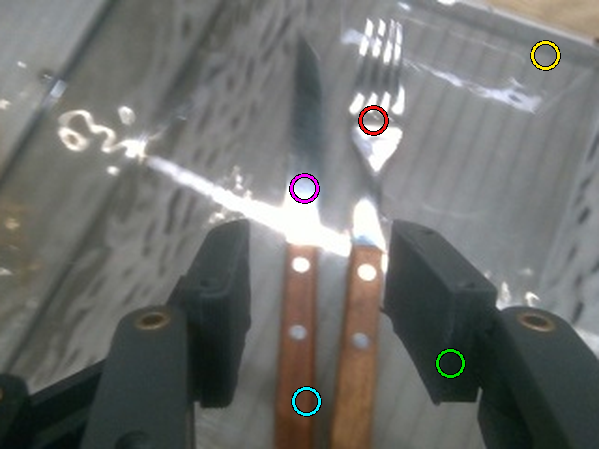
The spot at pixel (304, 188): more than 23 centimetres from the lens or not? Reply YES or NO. NO
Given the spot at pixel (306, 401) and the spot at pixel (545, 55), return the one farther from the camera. The spot at pixel (545, 55) is the farther one.
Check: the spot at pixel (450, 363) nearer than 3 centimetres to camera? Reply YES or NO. NO
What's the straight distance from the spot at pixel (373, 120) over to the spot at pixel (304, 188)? ~4.7 centimetres
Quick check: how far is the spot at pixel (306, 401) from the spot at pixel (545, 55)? My estimate is 19.7 centimetres.
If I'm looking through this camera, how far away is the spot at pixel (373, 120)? Roughly 19.5 centimetres.
